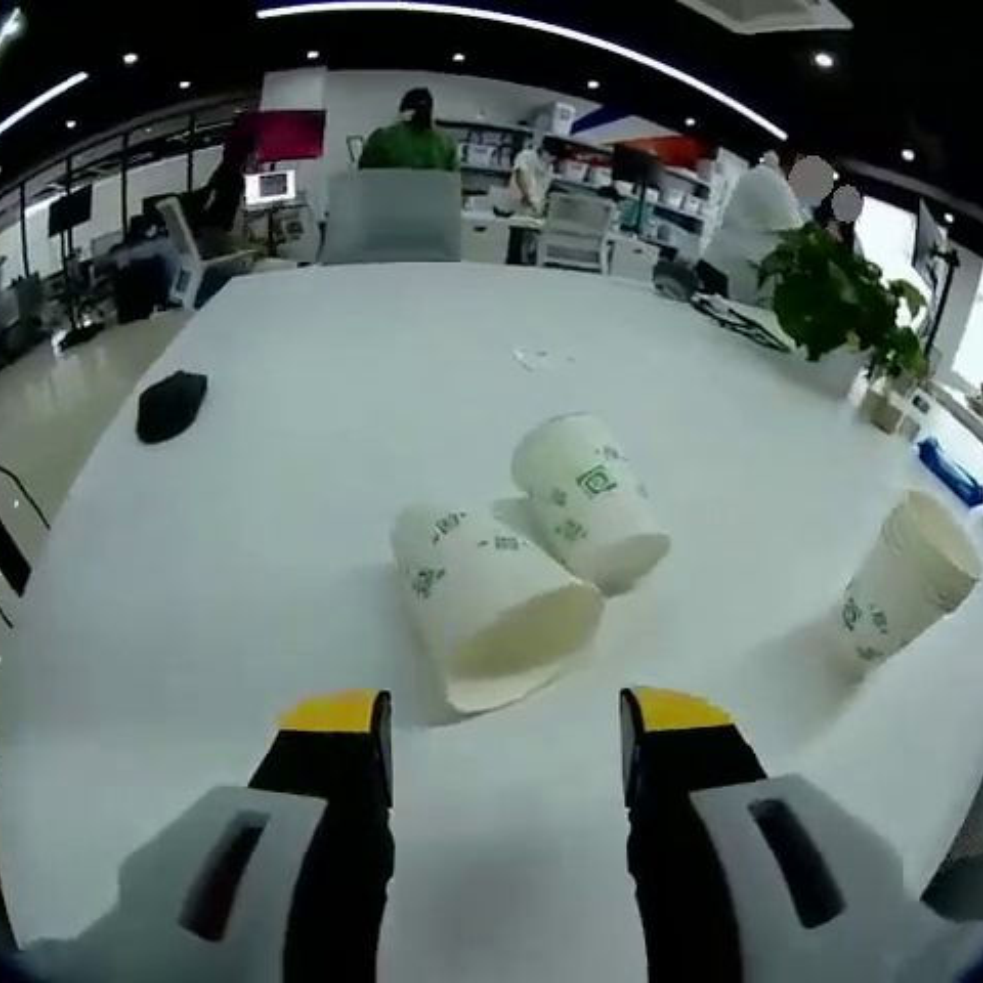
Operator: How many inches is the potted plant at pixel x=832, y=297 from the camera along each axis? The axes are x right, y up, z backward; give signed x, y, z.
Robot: (21.6, 12.7, -20.4)
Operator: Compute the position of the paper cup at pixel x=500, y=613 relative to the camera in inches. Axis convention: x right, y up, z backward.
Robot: (-0.1, -1.6, -5.6)
